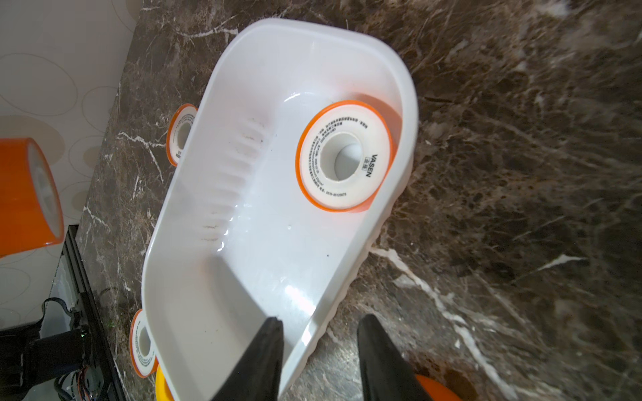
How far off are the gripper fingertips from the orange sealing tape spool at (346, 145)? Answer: 0.11 m
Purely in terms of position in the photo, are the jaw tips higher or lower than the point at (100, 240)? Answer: lower
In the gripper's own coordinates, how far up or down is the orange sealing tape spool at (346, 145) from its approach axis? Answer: up: 0.05 m
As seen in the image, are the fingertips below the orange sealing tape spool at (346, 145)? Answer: yes
